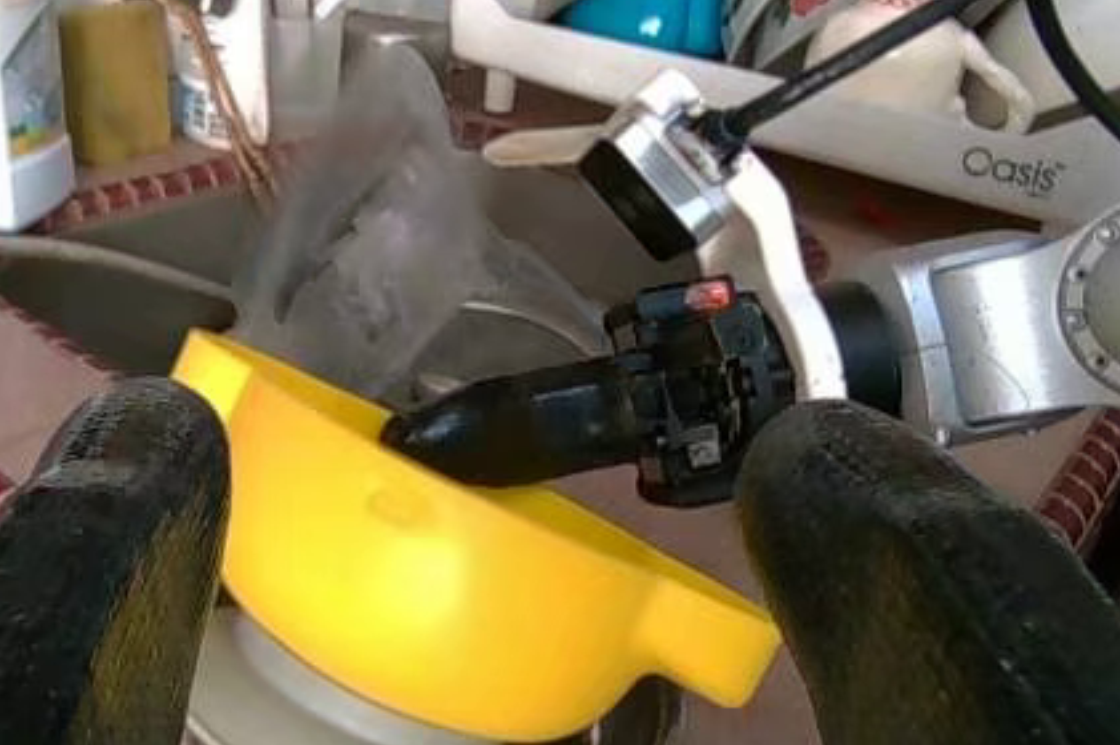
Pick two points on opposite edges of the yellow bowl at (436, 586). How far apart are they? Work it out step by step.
Actual size ~ 4.8 cm
Endpoints: (380, 701), (483, 491)
Apparent size = sqrt((483 - 380)**2 + (701 - 491)**2) = 234 px
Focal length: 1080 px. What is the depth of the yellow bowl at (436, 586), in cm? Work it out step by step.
Distance = focal length * actual size / apparent size = 1080 * 4.8 / 234 = 22.2 cm
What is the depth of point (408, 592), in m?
0.21
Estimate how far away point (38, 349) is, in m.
0.46
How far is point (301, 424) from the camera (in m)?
0.23
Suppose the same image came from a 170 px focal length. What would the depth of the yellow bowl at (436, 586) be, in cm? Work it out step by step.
Distance = focal length * actual size / apparent size = 170 * 4.8 / 234 = 3.5 cm
